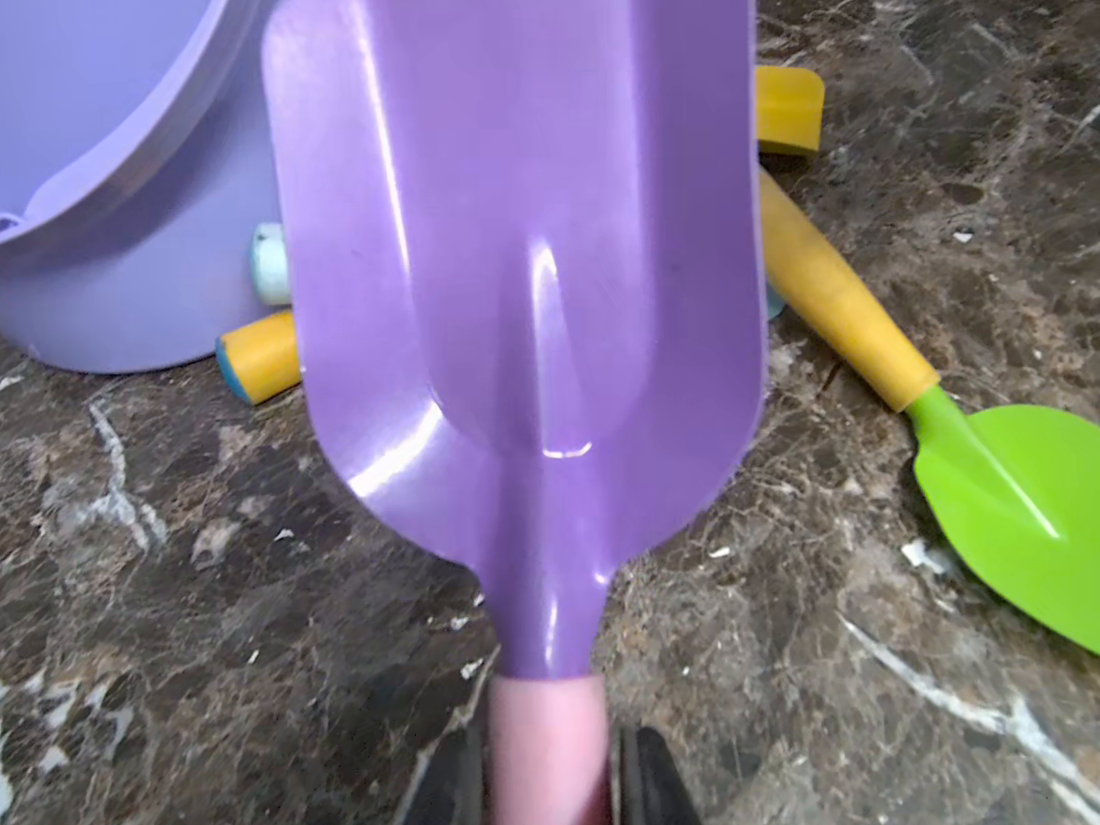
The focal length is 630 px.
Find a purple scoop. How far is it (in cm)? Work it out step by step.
Location: (515, 110)
Opposite edges: (299, 338), (762, 279)
Size in the image = sqrt((762 - 299)^2 + (338 - 279)^2) = 467 px
True size ≈ 6.8 cm
Depth = focal length * true size / size in the image = 630 * 6.8 / 467 = 9.2 cm
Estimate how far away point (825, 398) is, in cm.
22.4
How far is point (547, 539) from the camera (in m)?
0.092
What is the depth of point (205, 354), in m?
0.243
